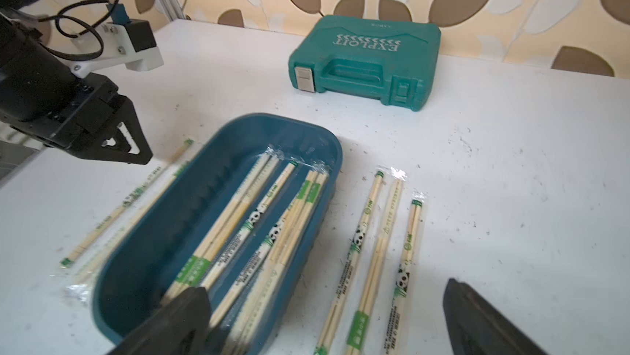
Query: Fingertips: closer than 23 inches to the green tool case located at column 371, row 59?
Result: yep
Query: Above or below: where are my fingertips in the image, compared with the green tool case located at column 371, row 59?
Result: below
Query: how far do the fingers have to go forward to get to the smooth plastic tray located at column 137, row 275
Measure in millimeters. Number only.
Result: 108
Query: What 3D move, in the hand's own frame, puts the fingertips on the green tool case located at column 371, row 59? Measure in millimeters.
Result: 81 to the right, 49 up and 381 forward
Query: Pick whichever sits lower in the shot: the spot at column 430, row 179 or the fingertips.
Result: the fingertips
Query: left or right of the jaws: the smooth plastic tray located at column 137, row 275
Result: left
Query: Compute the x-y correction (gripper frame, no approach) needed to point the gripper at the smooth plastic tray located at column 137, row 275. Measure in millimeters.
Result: 185 to the left and 115 down
